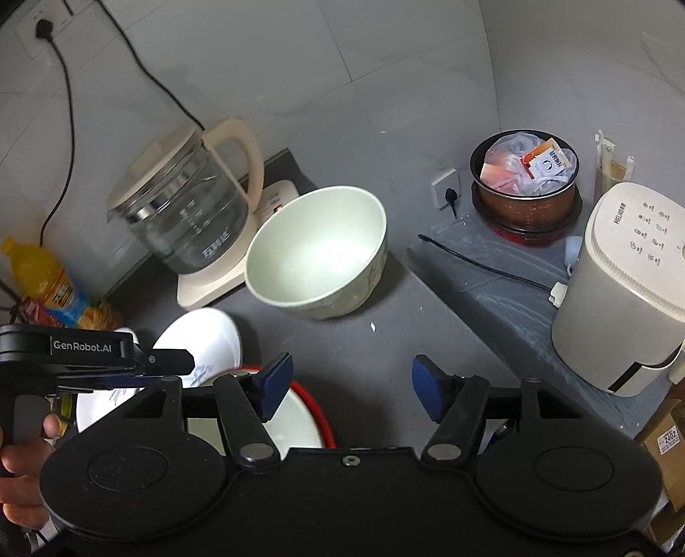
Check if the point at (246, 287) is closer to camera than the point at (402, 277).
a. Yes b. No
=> b
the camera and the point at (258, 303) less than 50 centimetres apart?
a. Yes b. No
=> a
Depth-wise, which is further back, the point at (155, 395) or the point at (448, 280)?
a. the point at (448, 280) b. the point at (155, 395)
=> a
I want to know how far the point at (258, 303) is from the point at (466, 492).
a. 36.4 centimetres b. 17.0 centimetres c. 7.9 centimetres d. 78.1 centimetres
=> a
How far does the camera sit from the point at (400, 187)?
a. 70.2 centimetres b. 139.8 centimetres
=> a
